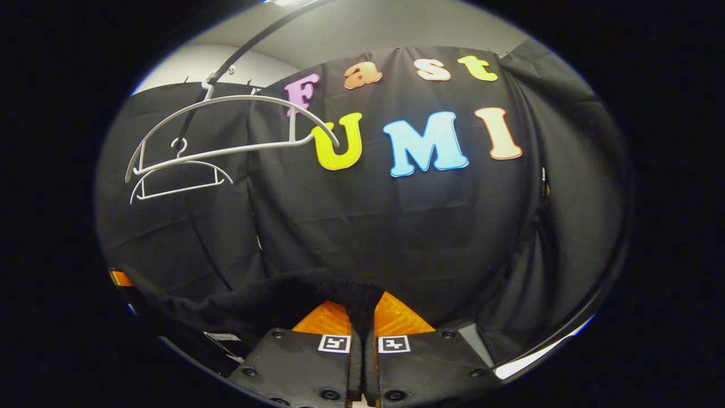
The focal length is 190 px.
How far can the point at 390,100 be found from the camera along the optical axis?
705 mm

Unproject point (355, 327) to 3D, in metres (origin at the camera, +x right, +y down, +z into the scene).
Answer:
(-0.005, 0.075, 0.080)

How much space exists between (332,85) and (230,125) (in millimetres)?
757

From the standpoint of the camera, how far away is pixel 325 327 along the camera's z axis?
79 millimetres

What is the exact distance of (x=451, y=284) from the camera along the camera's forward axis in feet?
2.350

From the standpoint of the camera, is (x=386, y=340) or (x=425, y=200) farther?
(x=425, y=200)

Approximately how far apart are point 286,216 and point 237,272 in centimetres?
61.2

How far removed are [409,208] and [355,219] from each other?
242mm

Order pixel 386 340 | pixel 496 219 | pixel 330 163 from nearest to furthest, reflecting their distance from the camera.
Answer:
pixel 386 340
pixel 496 219
pixel 330 163

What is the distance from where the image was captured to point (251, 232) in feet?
3.433

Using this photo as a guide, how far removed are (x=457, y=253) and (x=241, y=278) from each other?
1305mm

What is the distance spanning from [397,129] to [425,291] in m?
0.856

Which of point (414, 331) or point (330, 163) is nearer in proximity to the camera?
point (414, 331)

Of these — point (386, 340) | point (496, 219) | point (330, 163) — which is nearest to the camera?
point (386, 340)

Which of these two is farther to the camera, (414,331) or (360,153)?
(360,153)

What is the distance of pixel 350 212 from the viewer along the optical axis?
0.813 m

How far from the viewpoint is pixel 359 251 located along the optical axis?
2.659 feet

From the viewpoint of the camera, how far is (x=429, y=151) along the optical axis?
2.253 ft

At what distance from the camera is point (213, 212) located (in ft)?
2.899

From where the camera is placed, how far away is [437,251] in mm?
710

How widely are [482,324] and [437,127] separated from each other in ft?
4.090

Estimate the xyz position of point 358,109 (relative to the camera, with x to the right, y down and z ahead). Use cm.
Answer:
(-2.7, -54.7, 76.0)

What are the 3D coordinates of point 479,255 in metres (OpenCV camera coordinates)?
(0.518, 0.242, 0.672)
